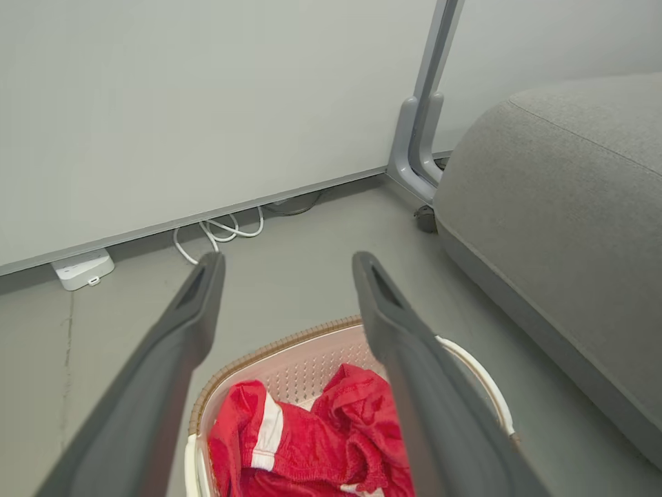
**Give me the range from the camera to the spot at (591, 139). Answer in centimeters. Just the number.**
41.8

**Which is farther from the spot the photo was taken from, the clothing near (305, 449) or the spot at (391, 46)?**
spot at (391, 46)

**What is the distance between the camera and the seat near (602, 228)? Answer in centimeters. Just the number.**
40.2

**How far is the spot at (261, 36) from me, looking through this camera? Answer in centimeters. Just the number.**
49.3

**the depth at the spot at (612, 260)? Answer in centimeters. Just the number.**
40.0

